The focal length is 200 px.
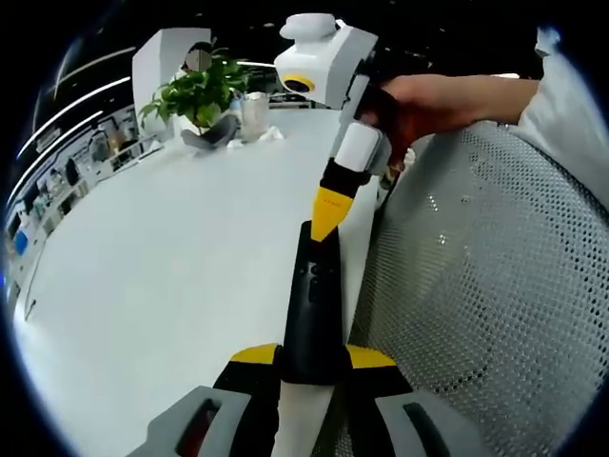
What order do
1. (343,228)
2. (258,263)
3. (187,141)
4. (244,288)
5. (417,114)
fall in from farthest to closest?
1. (187,141)
2. (343,228)
3. (258,263)
4. (244,288)
5. (417,114)

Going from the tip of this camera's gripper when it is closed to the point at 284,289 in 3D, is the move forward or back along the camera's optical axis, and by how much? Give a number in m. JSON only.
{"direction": "forward", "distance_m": 0.038}

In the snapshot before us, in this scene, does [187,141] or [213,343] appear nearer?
[213,343]

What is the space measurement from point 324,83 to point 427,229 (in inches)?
5.73

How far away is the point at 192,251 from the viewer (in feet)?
0.627

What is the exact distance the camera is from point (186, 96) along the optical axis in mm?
366

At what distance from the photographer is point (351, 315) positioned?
14.1cm

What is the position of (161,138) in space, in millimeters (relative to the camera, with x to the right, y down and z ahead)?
(-801, -548, 710)

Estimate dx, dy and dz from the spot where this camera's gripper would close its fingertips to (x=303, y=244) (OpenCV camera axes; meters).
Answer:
(-0.008, -0.050, 0.052)

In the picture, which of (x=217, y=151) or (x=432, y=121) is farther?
(x=217, y=151)

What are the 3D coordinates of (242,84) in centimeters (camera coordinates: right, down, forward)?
(-21.3, -46.7, 42.3)

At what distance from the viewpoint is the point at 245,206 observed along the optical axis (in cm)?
25.3

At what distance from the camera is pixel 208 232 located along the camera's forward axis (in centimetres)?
21.4

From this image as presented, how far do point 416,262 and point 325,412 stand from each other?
0.130m

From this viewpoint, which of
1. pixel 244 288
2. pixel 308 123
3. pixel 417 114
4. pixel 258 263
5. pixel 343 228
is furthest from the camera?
pixel 308 123

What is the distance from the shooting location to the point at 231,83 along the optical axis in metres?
0.410

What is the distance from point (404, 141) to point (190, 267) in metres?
0.233

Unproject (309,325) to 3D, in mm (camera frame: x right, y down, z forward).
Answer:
(-3, 53, 124)

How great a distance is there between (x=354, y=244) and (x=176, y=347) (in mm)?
190

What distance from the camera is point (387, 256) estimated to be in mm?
188

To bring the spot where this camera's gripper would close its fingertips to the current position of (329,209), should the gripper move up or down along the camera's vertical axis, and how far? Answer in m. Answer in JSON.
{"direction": "up", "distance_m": 0.075}

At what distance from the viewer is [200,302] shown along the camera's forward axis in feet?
0.488

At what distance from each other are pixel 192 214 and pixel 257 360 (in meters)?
0.236

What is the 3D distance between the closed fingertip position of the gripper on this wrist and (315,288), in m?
0.026

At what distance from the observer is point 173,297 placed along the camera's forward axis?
0.488ft

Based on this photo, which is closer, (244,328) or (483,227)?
(483,227)

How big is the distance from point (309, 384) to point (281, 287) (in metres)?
0.083
